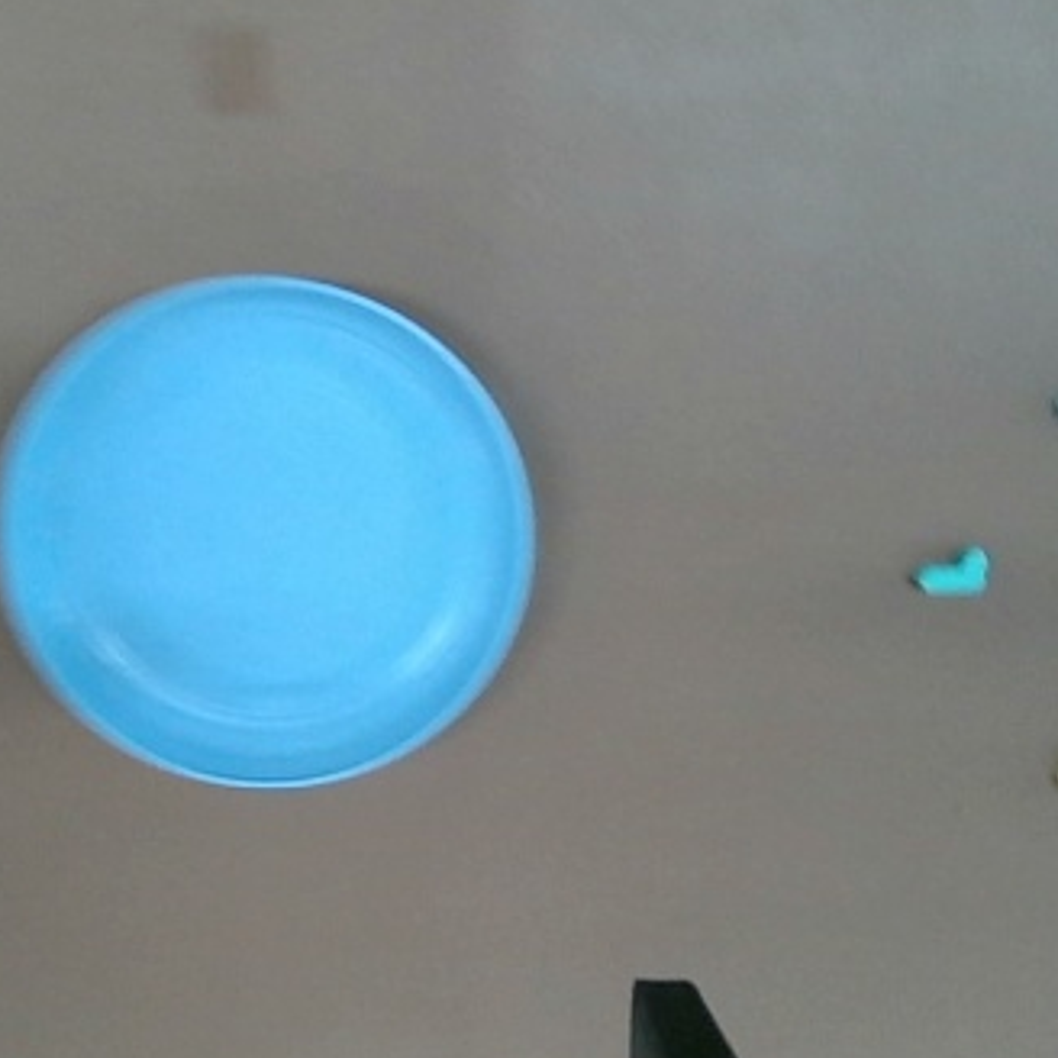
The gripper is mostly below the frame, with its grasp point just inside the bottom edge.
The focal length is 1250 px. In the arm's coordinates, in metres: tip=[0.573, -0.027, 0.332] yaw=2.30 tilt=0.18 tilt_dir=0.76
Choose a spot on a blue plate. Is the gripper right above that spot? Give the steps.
Blue plate: at (262, 530)
Spot straight below the gripper: (315, 478)
Gap right in the picture ≈ -0.021 m
Gap up in the picture ≈ -0.020 m
Picture right, in the arm's axes = (cos(yaw), sin(yaw)) = (cos(2.30), sin(2.30)) = (-0.666, 0.746)
Picture up, in the arm's axes = (-sin(yaw), cos(yaw)) = (-0.746, -0.666)
Move = gap right * picture right + gap up * picture up = -0.021 * (-0.666, 0.746) + (-0.020) * (-0.746, -0.666) = (0.029, -0.002) m
New position = tip + move = (0.573, -0.027) + (0.029, -0.002) = (0.602, -0.029) m
Length of the move = sqrt(0.029^2 + (-0.002)^2) = 0.029 m
Lined up (within 0.02 m)? 0.029 >= 0.02, so no
